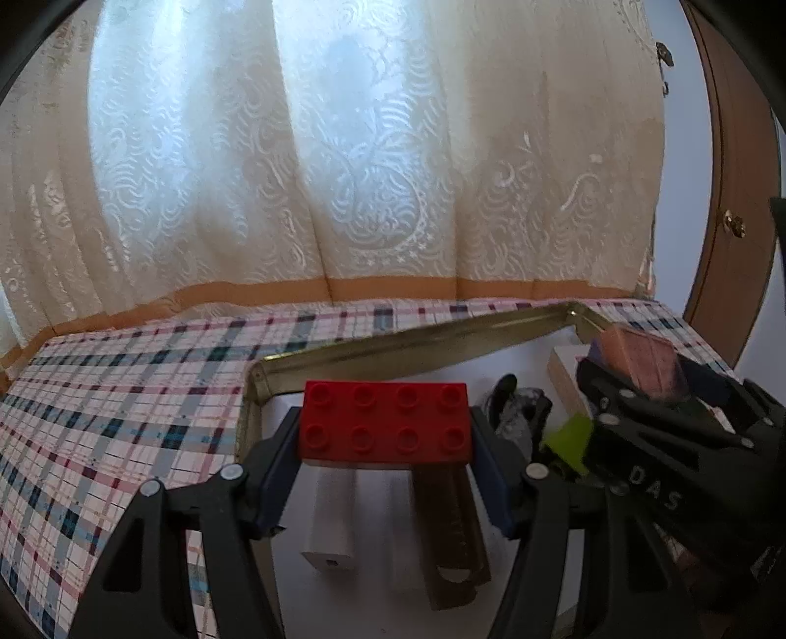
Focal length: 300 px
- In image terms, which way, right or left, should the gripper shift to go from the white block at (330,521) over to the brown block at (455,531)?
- Right.
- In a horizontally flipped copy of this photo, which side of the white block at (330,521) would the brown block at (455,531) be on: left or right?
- Left.
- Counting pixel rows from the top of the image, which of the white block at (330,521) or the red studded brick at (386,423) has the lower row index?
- The red studded brick.
